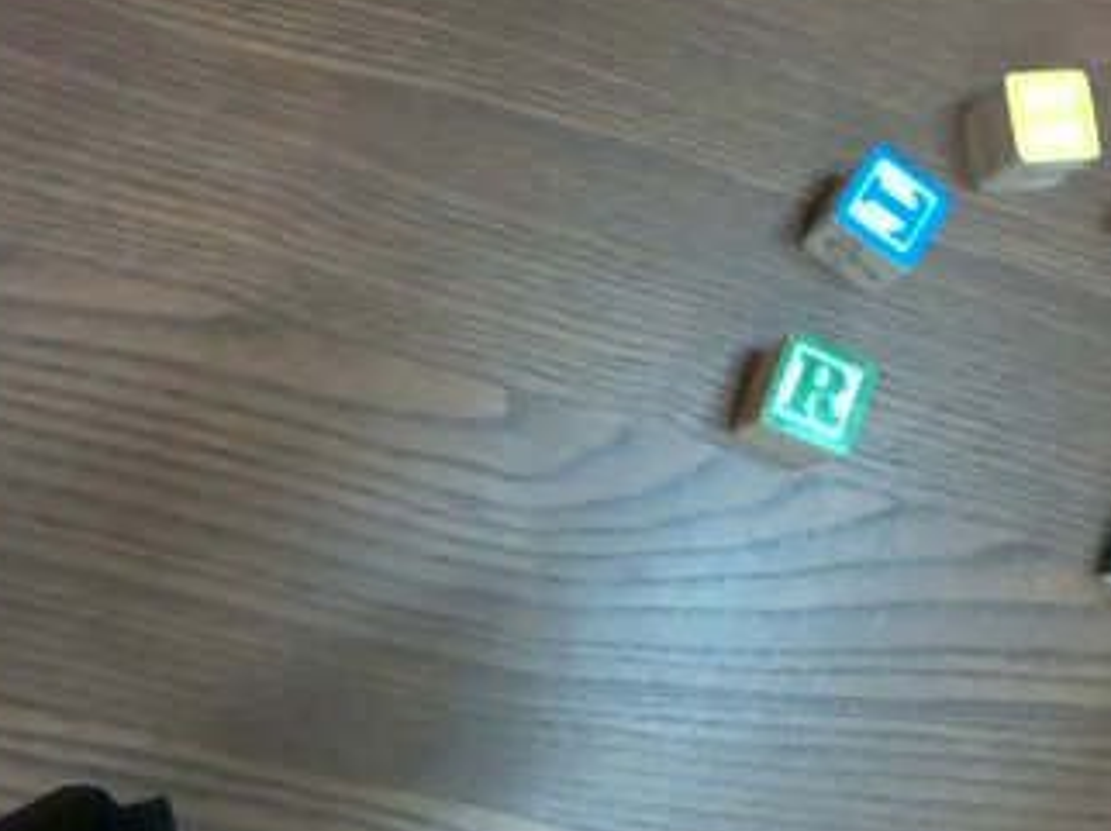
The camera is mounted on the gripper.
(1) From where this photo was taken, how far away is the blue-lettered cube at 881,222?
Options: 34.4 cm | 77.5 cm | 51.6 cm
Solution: 34.4 cm
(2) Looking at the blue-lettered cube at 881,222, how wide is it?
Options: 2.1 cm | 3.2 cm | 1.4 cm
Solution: 3.2 cm
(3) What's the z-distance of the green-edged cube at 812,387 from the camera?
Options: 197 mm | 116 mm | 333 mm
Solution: 333 mm
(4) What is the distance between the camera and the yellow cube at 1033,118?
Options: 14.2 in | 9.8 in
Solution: 14.2 in
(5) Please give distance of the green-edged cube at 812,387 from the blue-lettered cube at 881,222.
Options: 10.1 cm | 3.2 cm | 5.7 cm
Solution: 5.7 cm
